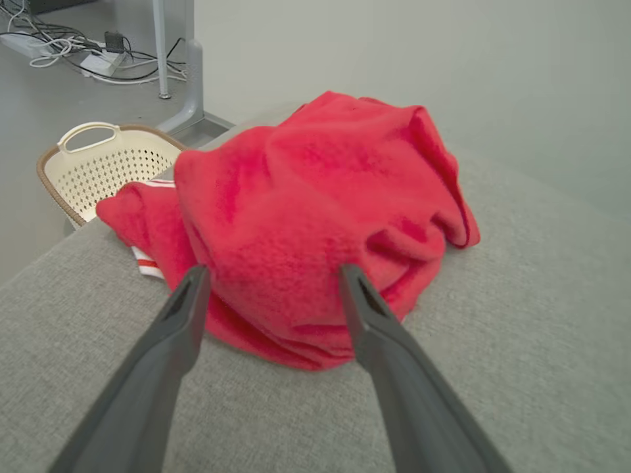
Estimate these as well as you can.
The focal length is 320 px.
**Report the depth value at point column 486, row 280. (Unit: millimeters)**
Looks like 208 millimeters.

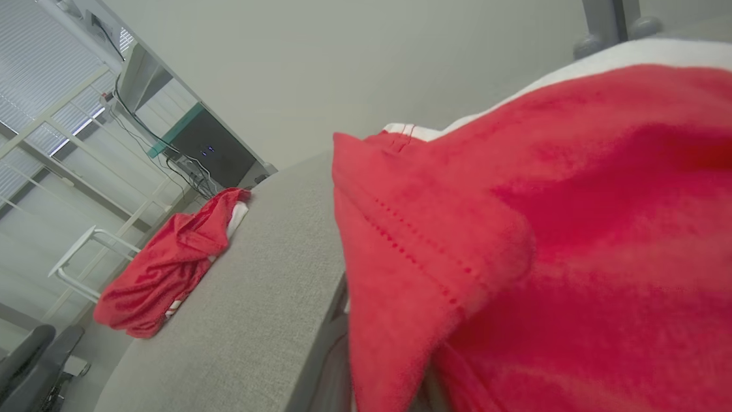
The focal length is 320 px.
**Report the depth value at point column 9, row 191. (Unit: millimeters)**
Looks like 1952 millimeters.

